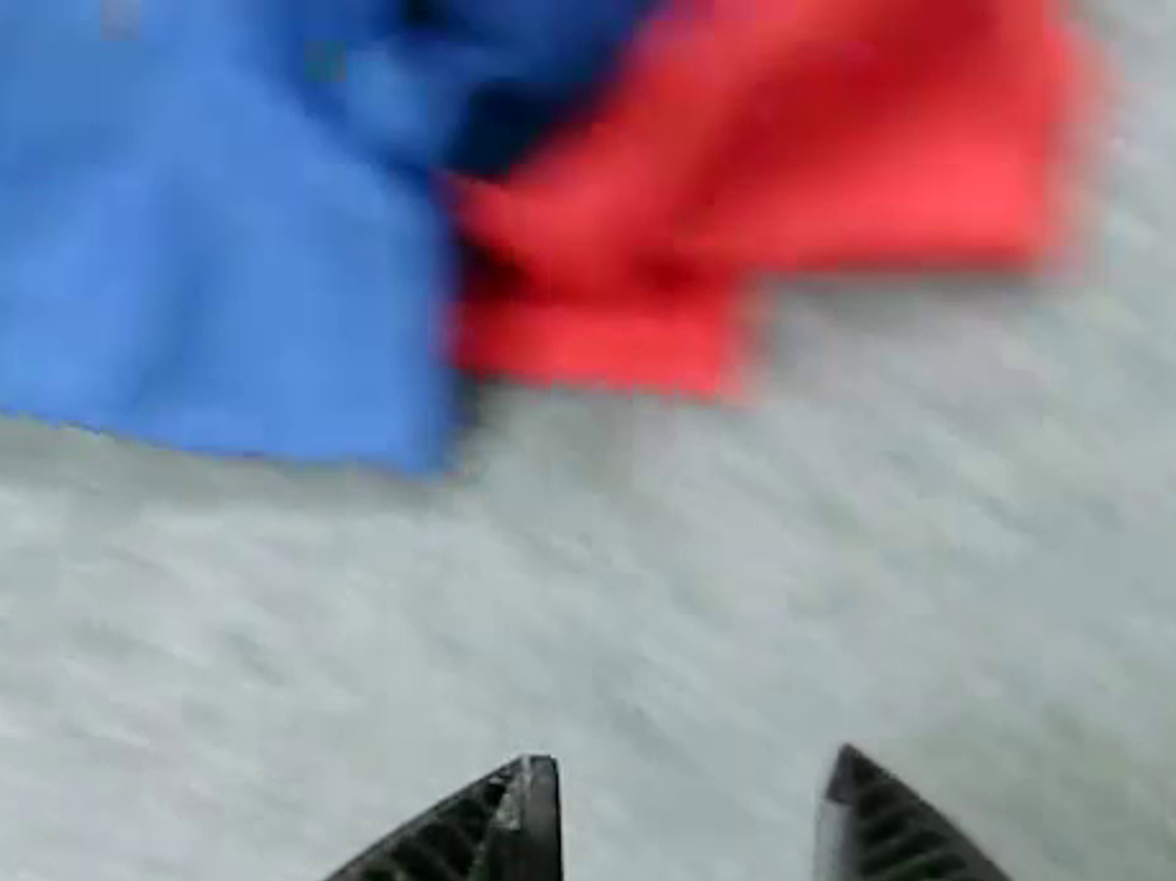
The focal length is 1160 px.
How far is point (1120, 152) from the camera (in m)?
0.244
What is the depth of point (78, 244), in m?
0.250
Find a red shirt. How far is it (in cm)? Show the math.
Pixel: (841, 152)
Endpoints: (454, 198), (1079, 198)
Span in the image = 1079 − 454 = 625 px
Physical span ≈ 13.0 cm
Distance = focal length × physical span ÷ span in the image = 1160 × 13.0 ÷ 625 = 24.1 cm
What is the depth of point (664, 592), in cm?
24.1
